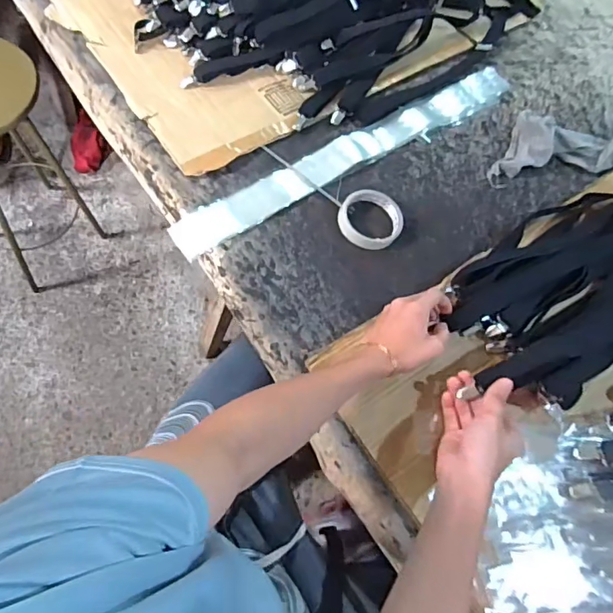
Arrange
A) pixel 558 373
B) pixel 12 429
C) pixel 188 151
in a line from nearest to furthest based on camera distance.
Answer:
pixel 558 373, pixel 188 151, pixel 12 429

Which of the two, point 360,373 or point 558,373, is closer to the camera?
point 360,373

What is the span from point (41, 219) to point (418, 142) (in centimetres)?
122.0

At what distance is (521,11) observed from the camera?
3.327ft

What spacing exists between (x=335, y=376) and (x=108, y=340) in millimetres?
1049

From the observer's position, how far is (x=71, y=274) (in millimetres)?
1393

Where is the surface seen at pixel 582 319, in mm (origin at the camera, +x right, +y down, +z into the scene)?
(338, 14, 692)

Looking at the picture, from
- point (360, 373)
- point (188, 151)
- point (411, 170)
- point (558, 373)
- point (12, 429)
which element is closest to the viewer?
point (360, 373)

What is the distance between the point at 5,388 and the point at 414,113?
4.030 feet

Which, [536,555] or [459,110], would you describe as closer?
[536,555]

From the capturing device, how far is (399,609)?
466 millimetres

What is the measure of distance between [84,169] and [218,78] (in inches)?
40.31

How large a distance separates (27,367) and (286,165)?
1.014 m

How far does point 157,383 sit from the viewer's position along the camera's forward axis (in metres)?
1.337

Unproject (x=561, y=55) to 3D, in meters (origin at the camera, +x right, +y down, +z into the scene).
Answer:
(0.463, -0.477, 0.993)

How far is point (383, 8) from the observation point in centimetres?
89.2

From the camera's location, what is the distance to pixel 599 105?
952mm

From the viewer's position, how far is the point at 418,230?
0.747 metres

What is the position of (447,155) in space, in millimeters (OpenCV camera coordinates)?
(217, -247, 824)

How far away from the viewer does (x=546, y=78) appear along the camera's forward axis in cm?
95.2

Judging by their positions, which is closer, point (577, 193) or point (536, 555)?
point (536, 555)

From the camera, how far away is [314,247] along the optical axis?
2.269 feet

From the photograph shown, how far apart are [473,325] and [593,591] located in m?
0.299
